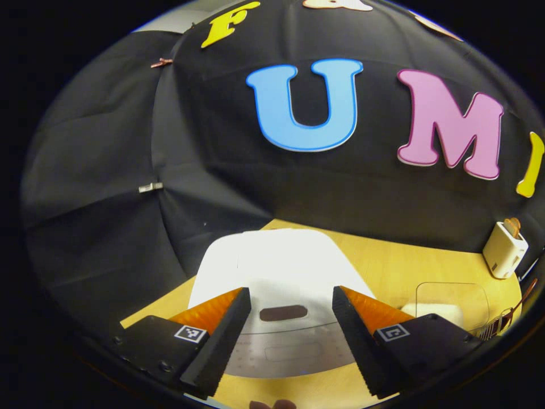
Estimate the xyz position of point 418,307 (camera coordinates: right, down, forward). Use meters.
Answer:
(0.346, 0.285, 0.260)

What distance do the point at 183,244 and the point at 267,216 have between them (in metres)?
0.447

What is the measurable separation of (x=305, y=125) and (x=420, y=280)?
59.7 centimetres

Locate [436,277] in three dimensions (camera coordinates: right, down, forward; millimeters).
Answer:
(491, 253, 337)

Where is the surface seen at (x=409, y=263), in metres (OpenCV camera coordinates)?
(0.412, 0.203, 0.408)

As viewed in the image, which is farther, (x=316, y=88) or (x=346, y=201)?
(x=346, y=201)

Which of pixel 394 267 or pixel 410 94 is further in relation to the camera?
pixel 394 267

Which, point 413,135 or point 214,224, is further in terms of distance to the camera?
point 214,224

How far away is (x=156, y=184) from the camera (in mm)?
662

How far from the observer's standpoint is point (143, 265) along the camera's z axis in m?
0.630

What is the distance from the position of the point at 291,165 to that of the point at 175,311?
56.7 centimetres

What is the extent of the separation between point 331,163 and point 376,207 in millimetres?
208

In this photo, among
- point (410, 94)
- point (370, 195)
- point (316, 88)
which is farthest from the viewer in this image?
point (370, 195)

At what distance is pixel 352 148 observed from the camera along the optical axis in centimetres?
42.3

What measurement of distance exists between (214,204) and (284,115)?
518mm

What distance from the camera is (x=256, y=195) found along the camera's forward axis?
2.337ft

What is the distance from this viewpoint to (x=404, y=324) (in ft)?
0.183

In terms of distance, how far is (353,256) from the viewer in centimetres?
49.4

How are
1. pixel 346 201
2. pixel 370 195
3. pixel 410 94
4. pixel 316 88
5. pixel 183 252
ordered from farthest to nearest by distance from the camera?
pixel 183 252 → pixel 346 201 → pixel 370 195 → pixel 316 88 → pixel 410 94

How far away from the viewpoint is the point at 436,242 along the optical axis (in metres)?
0.427

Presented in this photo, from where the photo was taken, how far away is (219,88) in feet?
1.647

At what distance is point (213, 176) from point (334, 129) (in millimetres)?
530

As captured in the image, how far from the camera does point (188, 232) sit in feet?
2.619
